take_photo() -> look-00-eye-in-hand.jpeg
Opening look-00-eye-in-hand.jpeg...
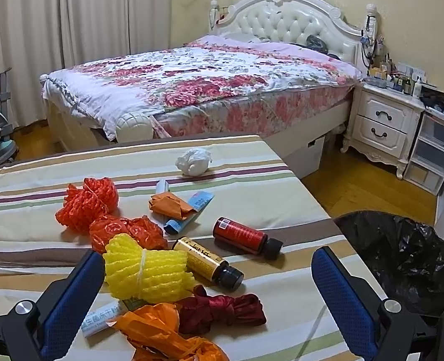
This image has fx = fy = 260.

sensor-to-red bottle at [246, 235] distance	24.7cm
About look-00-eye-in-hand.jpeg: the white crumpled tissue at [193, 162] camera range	35.3cm
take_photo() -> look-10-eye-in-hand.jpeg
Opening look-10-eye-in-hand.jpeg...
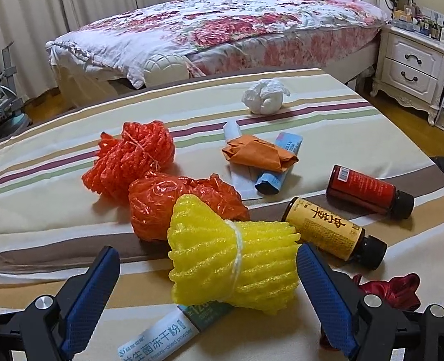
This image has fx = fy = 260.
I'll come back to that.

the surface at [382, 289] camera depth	11.0cm
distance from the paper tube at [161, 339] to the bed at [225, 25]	73.1cm
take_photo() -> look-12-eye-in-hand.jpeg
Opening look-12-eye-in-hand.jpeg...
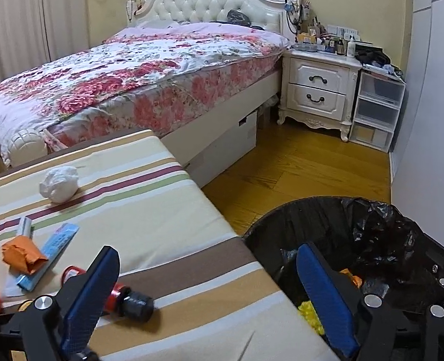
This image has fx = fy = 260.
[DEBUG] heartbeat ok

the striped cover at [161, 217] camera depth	23.2cm
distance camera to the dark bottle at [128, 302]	14.6cm
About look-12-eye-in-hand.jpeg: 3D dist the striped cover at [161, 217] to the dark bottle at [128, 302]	9.7cm
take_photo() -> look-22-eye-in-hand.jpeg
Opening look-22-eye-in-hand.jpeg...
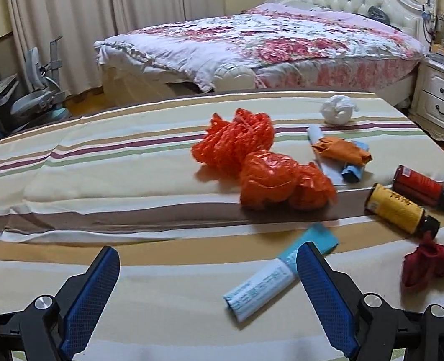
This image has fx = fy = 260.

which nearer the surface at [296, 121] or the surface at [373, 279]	the surface at [373, 279]
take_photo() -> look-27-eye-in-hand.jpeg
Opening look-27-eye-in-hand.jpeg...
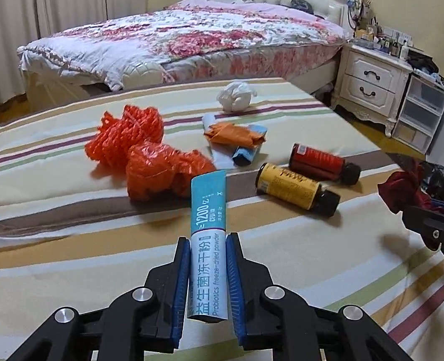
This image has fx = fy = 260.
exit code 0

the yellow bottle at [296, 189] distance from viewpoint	19.8cm
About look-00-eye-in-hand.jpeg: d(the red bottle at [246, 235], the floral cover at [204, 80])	74.6cm
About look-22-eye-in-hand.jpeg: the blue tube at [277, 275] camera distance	14.9cm
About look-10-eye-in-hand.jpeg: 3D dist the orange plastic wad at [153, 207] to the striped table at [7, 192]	22.4cm
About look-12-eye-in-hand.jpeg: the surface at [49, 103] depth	52.4cm
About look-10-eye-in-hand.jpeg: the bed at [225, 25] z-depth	62.7cm
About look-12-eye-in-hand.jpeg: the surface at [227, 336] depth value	14.3cm
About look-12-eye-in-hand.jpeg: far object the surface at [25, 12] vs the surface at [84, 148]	the surface at [25, 12]
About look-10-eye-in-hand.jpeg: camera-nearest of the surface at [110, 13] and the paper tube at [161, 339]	the paper tube at [161, 339]
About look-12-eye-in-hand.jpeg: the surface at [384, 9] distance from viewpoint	130.8cm
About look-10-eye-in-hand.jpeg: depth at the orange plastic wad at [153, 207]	14.4cm
